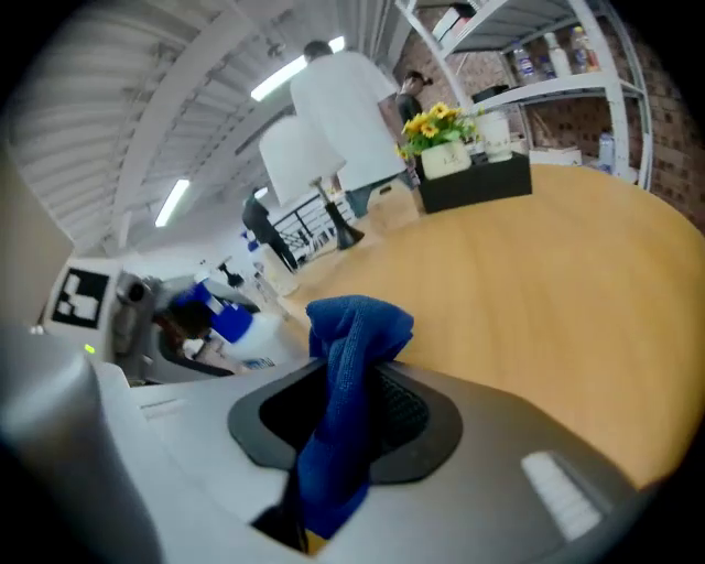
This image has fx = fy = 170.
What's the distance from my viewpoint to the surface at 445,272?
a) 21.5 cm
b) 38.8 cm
a) 21.5 cm

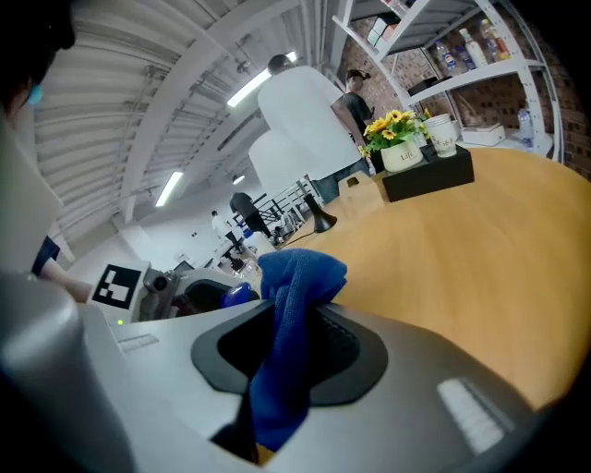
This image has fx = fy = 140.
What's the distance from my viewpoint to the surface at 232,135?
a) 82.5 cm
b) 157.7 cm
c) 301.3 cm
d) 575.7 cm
c) 301.3 cm

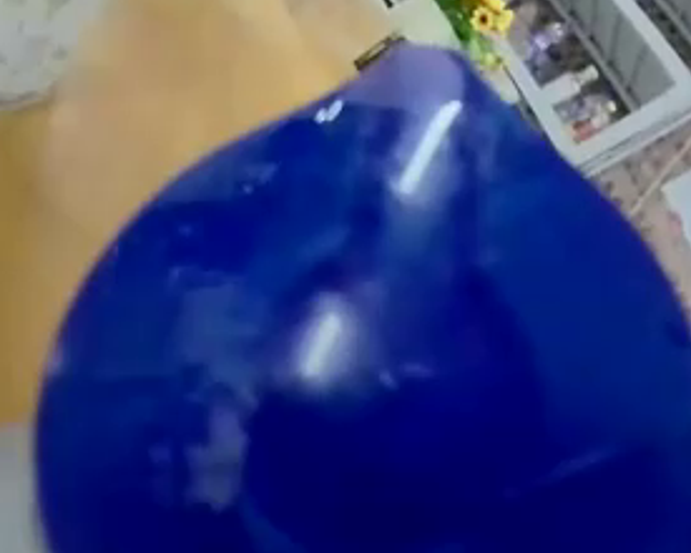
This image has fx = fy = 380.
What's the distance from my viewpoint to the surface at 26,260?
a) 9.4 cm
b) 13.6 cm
a) 9.4 cm

